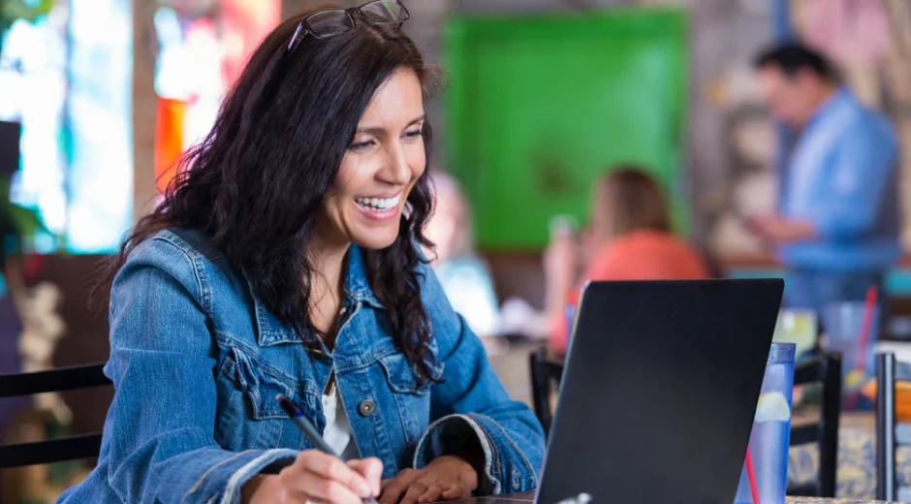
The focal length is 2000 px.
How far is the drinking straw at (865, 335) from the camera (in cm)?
308.5
